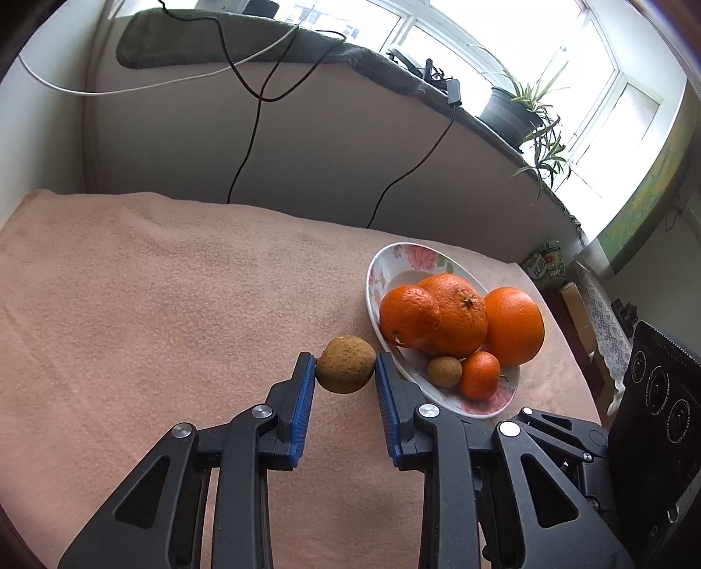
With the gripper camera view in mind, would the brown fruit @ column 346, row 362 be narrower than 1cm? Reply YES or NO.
NO.

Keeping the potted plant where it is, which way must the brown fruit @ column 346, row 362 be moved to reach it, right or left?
Right.

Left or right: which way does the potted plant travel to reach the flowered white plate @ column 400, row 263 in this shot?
Left.

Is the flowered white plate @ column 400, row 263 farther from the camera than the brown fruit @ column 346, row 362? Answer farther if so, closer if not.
Farther.

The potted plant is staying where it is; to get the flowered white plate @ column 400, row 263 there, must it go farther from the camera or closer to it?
Farther.

